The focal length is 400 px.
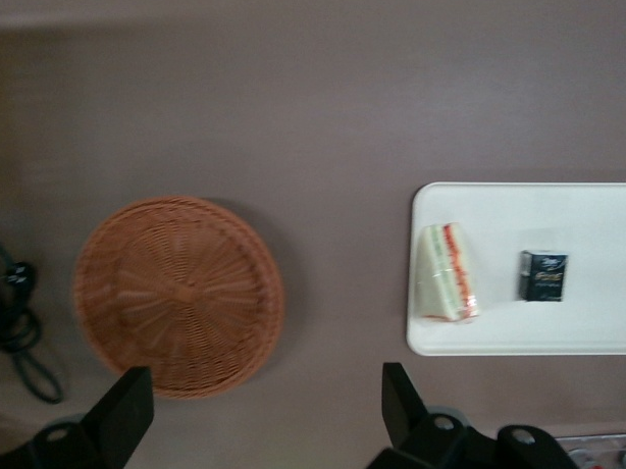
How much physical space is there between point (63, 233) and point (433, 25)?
0.61 m

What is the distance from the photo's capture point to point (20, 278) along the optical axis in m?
0.58

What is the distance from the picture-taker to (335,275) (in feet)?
1.95

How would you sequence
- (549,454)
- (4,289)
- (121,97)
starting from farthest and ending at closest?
1. (4,289)
2. (121,97)
3. (549,454)

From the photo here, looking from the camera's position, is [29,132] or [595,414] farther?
[595,414]

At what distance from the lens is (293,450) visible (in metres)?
0.64

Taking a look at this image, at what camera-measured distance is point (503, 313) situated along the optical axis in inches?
23.51

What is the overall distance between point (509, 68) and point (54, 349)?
79.4 centimetres

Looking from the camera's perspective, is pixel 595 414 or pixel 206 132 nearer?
pixel 206 132

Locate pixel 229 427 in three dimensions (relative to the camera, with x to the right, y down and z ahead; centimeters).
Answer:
(-13.5, 31.4, 63.8)

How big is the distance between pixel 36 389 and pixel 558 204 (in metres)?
0.85

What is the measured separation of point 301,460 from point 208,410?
174mm

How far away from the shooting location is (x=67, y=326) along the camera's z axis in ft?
2.01

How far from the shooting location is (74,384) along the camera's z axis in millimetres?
630

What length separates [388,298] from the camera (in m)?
0.60

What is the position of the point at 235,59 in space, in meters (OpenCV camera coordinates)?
(-0.107, -0.240, 0.545)

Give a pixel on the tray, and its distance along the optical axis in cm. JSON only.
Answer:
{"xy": [592, 217], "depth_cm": 57.0}

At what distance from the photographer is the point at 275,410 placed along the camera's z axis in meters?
0.63
